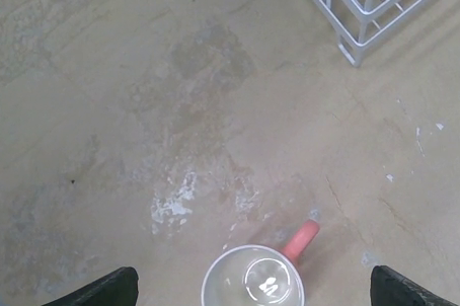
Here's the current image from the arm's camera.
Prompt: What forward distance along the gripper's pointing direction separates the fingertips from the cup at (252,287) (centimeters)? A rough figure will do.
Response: Approx. 14 centimeters.

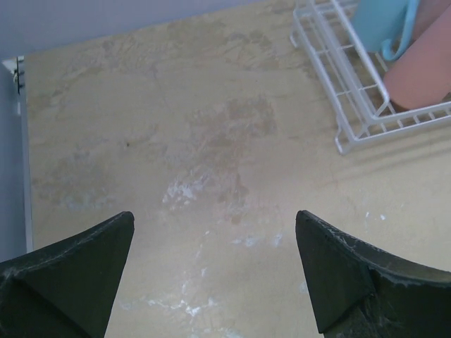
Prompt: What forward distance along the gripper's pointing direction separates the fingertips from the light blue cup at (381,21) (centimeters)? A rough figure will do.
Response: Approx. 34 centimeters.

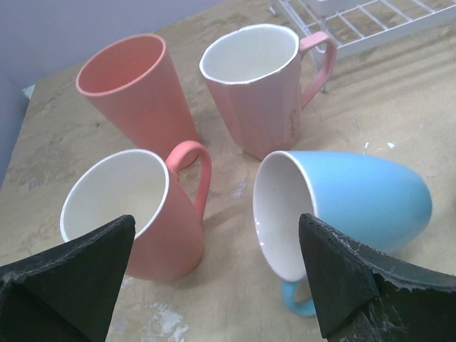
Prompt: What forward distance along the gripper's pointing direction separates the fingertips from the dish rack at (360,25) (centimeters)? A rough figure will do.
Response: Approx. 34 centimeters.

